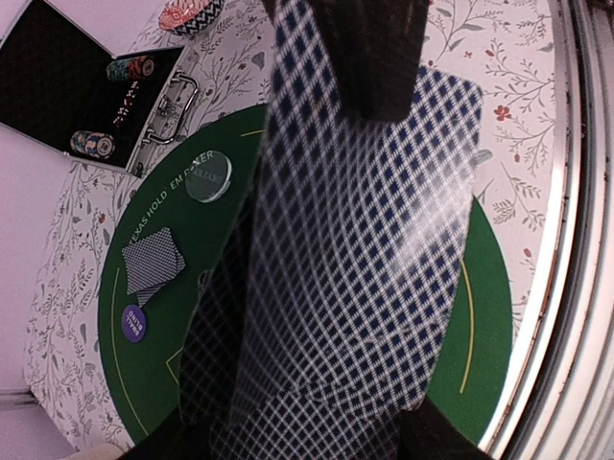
### Tell me which of the spot at pixel (256, 409) and the spot at pixel (202, 233) is more distant from the lens.
A) the spot at pixel (256, 409) B) the spot at pixel (202, 233)
B)

### Say the depth of the spot at pixel (587, 276).
A) 0.45 m B) 0.21 m
B)

### Does the spot at pixel (231, 409) appear closer to the camera than the spot at pixel (533, 328) in this picture?
A) Yes B) No
A)

### Camera-to-spot at pixel (129, 420) range?
A) 0.05 m B) 0.17 m C) 0.09 m D) 0.33 m
D)

### Measure how far the spot at pixel (202, 233) and the spot at pixel (504, 325) are from each other.
A) 0.14 m B) 0.31 m C) 0.10 m D) 0.21 m
B)

